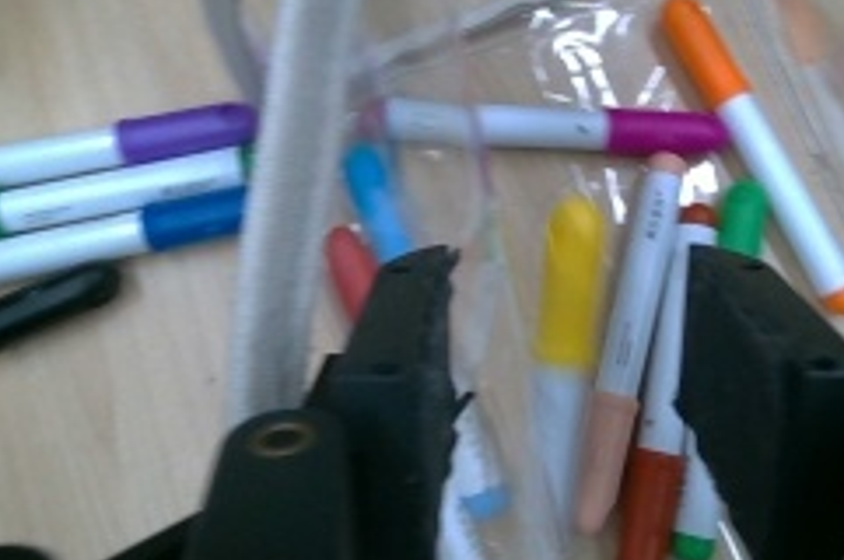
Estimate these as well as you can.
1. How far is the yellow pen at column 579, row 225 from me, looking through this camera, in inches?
Around 10.9 inches.
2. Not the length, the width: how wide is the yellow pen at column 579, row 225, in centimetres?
About 2.1 centimetres.
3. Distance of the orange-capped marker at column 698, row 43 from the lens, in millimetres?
About 285 millimetres.
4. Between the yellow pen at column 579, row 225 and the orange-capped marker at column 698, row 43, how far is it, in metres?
It comes to 0.083 metres.
